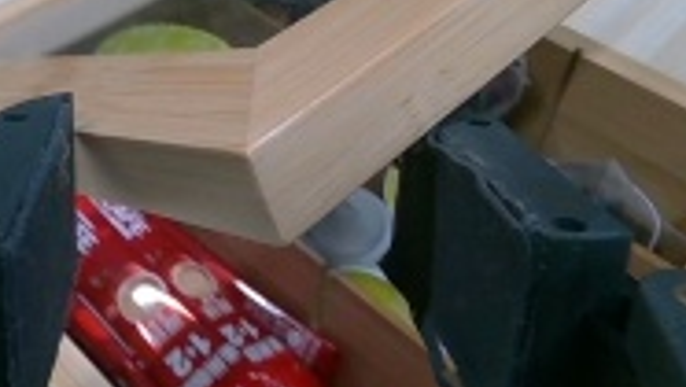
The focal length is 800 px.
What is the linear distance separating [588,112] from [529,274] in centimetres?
25.7

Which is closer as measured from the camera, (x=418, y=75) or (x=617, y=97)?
(x=418, y=75)

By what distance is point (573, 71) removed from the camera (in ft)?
1.03

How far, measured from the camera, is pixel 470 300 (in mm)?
87

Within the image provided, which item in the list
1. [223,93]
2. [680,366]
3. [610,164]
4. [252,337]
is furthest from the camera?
[610,164]

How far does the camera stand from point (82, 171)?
11.4 centimetres

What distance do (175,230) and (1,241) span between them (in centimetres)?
20.0

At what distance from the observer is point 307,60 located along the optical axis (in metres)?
0.10

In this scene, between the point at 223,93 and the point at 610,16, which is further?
the point at 610,16

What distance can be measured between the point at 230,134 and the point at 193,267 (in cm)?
17.2

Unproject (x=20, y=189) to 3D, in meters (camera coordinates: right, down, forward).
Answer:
(-0.032, 0.000, 0.075)

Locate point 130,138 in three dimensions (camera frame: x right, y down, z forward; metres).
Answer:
(-0.026, -0.007, 0.095)

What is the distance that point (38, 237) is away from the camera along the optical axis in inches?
2.99

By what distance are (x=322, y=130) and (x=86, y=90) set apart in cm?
5.8

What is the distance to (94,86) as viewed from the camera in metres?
0.13

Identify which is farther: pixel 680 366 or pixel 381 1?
pixel 381 1

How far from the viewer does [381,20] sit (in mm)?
107

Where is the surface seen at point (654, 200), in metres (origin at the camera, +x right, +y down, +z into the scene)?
(0.111, 0.001, 0.323)

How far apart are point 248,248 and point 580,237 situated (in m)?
0.19

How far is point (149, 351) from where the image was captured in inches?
8.88

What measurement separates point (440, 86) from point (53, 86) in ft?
0.25

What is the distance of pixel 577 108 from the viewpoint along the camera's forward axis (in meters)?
0.32

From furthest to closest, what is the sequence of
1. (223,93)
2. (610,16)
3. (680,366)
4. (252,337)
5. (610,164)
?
(610,16), (610,164), (252,337), (223,93), (680,366)
